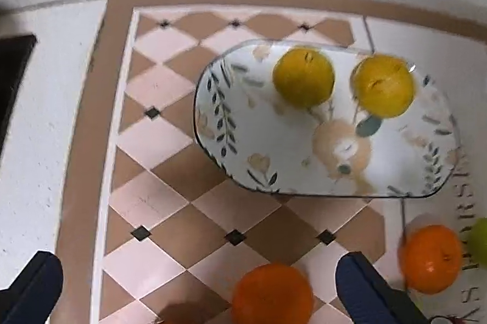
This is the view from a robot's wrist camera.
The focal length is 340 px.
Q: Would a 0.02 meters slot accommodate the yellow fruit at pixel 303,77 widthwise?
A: No
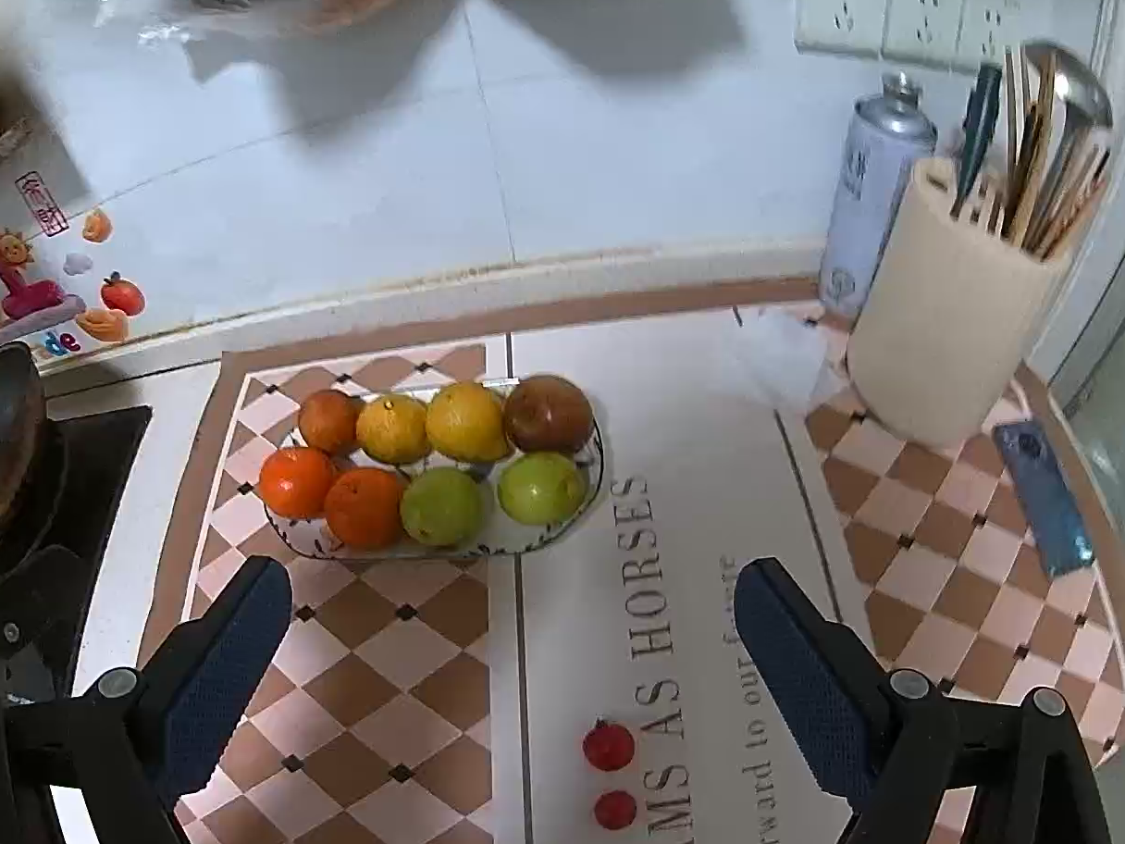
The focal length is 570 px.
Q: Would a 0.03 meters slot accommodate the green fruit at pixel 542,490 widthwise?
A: No
